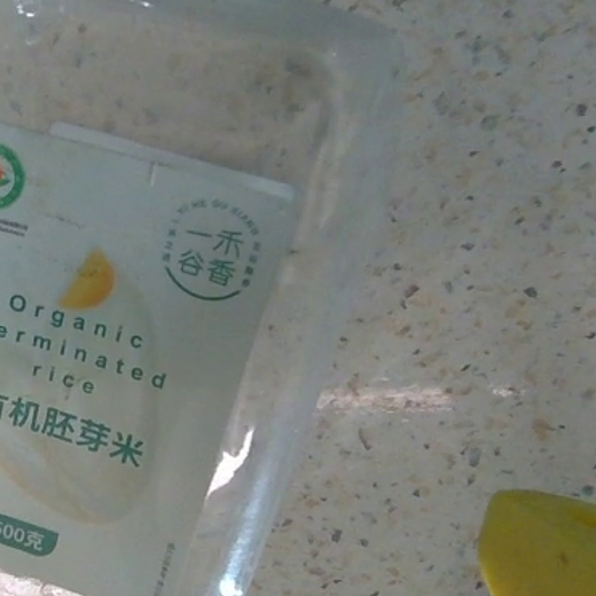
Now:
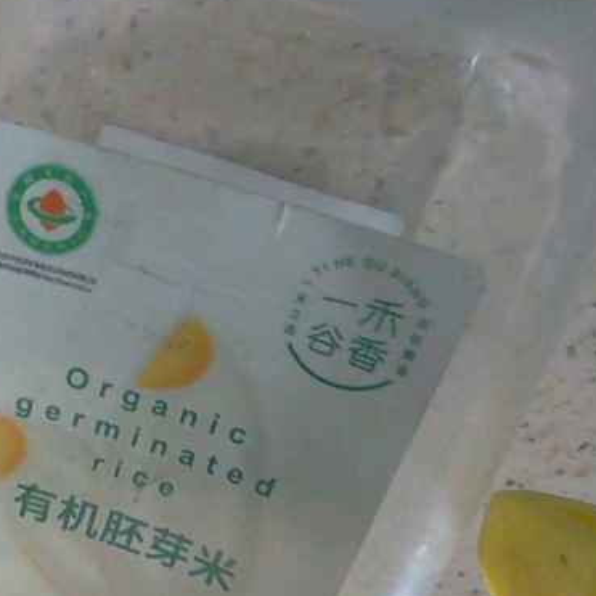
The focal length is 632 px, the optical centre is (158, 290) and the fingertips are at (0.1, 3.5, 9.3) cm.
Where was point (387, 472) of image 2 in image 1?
[243, 361]
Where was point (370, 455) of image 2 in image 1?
[233, 352]
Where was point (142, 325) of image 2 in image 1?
[61, 259]
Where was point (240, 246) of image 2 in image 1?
[126, 196]
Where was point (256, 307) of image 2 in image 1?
[141, 241]
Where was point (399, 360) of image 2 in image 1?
[243, 275]
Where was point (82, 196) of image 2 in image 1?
[13, 164]
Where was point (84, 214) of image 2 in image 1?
[15, 177]
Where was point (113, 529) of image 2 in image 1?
[51, 423]
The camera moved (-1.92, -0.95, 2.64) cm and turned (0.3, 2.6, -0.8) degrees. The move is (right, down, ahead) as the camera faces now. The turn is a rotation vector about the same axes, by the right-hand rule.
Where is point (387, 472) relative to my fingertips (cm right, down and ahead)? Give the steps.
In image 1: (243, 361)
Lens distortion: small
Corrected for the turn = (243, 361) rotated by (-0.3, -2.6, 0.8) degrees = (213, 365)
Parallax in x = 213 − 387 = -174 px
Pixels from centre = 213 − 158 = 55 px
Depth = (focal length × move right − pixels from centre × move ahead) / parallax = (632 × (-1.92) − 55 × 2.64) / (-174) = (-1213.44 − 145.2) / (-174) = -1358.64 / (-174) = 7.8 cm
Right of the camera = (x − centre x) × depth / focal length = (387 − 158) × 7.8 / 632 = 2.8 cm
Down from the camera = (y − centre y) × depth / focal length = (472 − 290) × 7.8 / 632 = 2.2 cm
From the fingertips = (right, down, depth) − fingertips = (2.8, 2.2, 7.8) − (0.1, 3.5, 9.3) = (2.7, -1.3, -1.5) cm
If I closed now, would that point be between the fingertips? maybe
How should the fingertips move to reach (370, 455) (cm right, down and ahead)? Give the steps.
In image 1: (233, 352)
Lens distortion: small
Corrected for the turn = (233, 352) rotated by (-0.3, -2.6, 0.8) degrees = (203, 356)
Parallax in x = 203 − 370 = -167 px
Pixels from centre = 203 − 158 = 45 px
Depth = (focal length × move right − pixels from centre × move ahead) / parallax = (632 × (-1.92) − 45 × 2.64) / (-167) = (-1213.44 − 118.8) / (-167) = -1332.24 / (-167) = 8.0 cm
Right of the camera = (x − centre x) × depth / focal length = (370 − 158) × 8.0 / 632 = 2.7 cm
Down from the camera = (y − centre y) × depth / focal length = (455 − 290) × 8.0 / 632 = 2.1 cm
From the fingertips = (right, down, depth) − fingertips = (2.7, 2.1, 8.0) − (0.1, 3.5, 9.3) = (2.6, -1.4, -1.3) cm
If I closed now, would that point be between the fingertips? maybe
